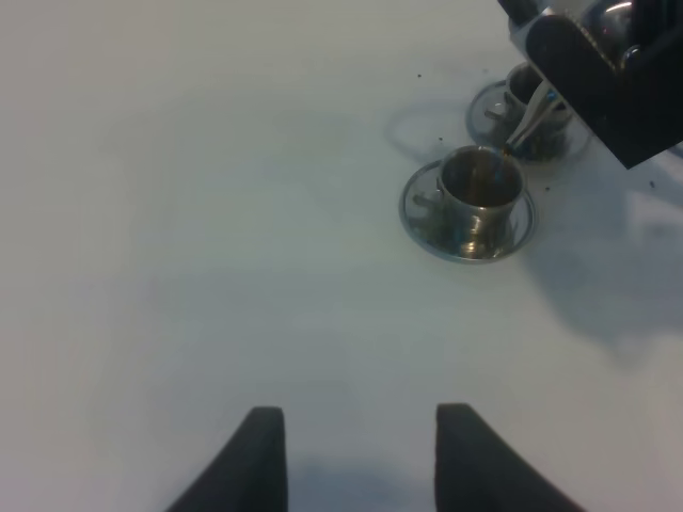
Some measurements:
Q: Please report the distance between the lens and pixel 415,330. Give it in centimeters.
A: around 40.1cm
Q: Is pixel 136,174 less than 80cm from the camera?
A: yes
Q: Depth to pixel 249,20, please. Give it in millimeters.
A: around 564mm
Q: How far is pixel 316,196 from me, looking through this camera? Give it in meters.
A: around 0.457m
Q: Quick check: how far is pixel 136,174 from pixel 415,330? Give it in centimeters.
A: around 22.8cm
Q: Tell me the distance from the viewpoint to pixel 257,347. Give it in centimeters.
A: around 39.1cm
